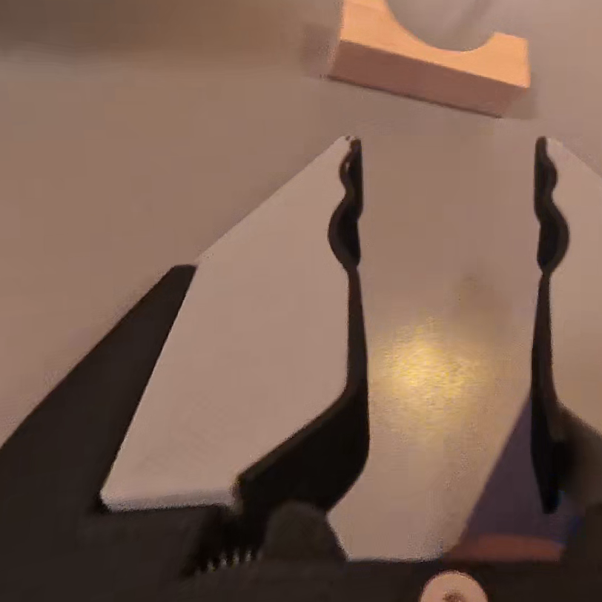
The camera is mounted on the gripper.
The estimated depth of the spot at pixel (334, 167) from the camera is 11.8 cm.
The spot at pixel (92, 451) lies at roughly 7.8 cm from the camera.
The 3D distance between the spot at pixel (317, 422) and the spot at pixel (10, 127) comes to 21.3 cm.
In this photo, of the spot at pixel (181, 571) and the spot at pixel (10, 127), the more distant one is the spot at pixel (10, 127).
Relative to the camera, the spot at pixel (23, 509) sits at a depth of 7.4 cm.
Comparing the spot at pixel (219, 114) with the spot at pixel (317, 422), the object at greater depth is the spot at pixel (219, 114).
